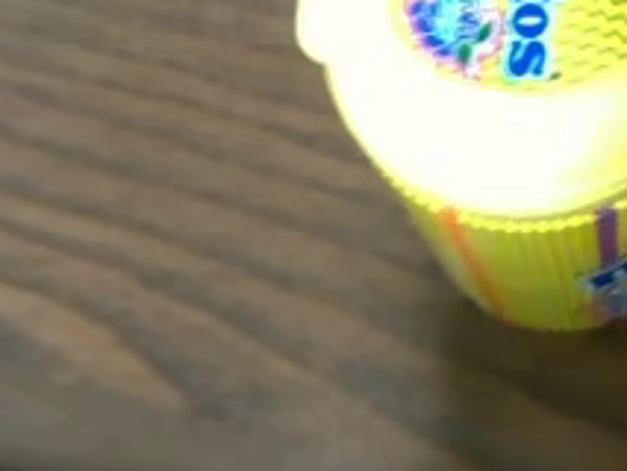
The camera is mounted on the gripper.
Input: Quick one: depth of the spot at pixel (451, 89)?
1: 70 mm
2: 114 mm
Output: 2
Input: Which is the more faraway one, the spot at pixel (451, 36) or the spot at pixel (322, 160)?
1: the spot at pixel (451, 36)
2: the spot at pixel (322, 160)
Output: 2
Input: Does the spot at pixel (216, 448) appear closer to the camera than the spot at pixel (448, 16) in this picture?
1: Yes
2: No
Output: 2
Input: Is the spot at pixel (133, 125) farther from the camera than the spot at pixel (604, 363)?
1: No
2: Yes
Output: 2
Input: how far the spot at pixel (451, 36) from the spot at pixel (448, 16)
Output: 3 mm
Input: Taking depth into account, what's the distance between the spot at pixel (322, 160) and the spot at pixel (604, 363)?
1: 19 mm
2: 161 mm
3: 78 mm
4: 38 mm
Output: 3
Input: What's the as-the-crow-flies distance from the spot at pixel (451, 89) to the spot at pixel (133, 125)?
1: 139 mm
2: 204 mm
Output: 1
